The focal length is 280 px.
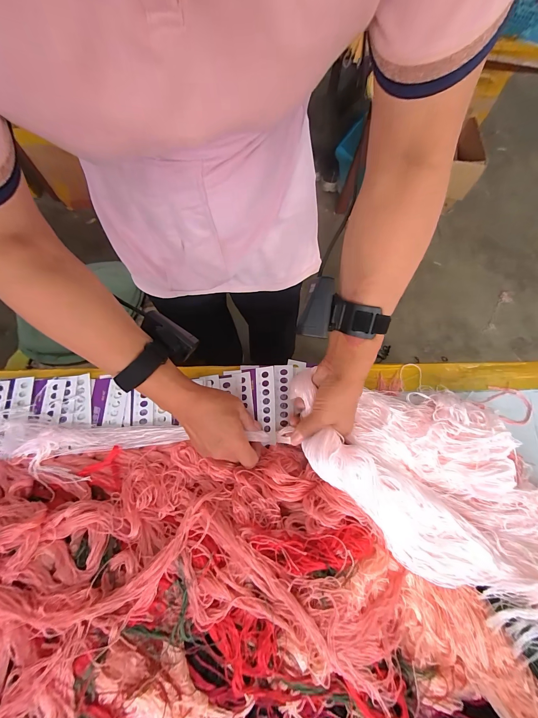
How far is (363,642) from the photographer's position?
304 mm

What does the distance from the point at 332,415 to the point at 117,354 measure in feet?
0.812

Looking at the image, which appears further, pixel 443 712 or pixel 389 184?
pixel 443 712

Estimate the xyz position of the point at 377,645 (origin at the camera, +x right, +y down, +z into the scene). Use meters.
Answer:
(0.121, 0.318, 0.315)

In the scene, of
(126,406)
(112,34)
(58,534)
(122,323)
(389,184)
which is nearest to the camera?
(112,34)

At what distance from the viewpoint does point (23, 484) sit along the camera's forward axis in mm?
373

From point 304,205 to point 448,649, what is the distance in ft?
2.070

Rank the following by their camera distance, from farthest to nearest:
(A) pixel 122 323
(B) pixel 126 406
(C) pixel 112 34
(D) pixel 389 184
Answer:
(B) pixel 126 406 > (A) pixel 122 323 > (D) pixel 389 184 > (C) pixel 112 34

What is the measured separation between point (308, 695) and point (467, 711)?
0.200m

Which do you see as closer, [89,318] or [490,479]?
[89,318]

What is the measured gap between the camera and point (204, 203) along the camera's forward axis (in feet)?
1.106

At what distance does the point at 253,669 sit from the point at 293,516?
155mm

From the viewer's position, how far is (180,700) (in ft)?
1.008

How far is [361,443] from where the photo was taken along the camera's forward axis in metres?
0.386

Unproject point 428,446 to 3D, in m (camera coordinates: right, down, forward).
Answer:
(0.225, 0.123, 0.399)

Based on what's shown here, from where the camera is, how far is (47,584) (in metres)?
0.321

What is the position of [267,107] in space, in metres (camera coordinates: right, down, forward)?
(-0.001, -0.176, 0.198)

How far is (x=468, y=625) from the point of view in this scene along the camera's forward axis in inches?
13.24

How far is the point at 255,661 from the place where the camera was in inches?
12.09

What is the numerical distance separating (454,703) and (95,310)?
0.589 metres

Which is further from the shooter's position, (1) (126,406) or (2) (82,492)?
(1) (126,406)

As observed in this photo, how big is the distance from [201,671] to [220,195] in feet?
1.775

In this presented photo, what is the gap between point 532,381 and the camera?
0.473 m
